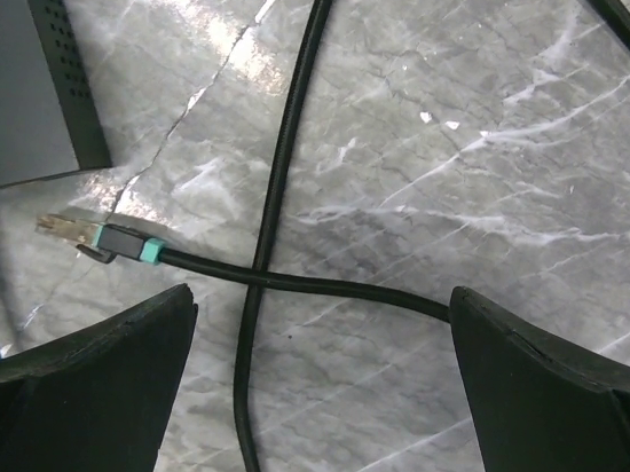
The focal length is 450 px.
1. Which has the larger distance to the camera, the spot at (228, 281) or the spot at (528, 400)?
the spot at (228, 281)
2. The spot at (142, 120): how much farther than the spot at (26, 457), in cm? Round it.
9 centimeters
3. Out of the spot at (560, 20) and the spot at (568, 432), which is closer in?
the spot at (568, 432)
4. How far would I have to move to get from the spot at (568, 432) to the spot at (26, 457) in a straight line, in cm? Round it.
9 centimeters
